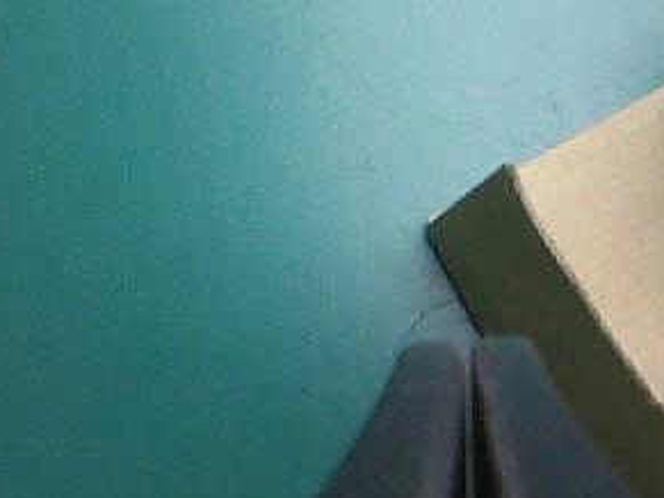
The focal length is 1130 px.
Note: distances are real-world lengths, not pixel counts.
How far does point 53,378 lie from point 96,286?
2.7cm

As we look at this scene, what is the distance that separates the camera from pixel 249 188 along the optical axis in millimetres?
337

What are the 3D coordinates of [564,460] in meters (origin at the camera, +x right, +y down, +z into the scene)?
(0.019, 0.017, 0.091)

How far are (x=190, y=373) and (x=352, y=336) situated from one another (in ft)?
0.152

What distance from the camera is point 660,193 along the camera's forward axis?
0.322m

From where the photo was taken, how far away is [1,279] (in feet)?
1.101

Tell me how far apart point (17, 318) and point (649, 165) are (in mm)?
186

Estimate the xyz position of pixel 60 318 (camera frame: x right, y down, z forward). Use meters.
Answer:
(-0.076, 0.019, 0.334)

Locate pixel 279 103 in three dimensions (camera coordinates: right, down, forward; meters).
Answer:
(-0.016, -0.043, 0.339)

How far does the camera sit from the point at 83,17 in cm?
34.7

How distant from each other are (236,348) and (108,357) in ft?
0.116

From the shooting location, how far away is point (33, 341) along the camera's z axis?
0.333m

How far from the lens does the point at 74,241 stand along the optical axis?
338mm

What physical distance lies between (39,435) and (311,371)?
7.5 centimetres

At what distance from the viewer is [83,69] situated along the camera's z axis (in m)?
0.345

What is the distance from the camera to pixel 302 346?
330mm

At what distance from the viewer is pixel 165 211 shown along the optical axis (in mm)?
338
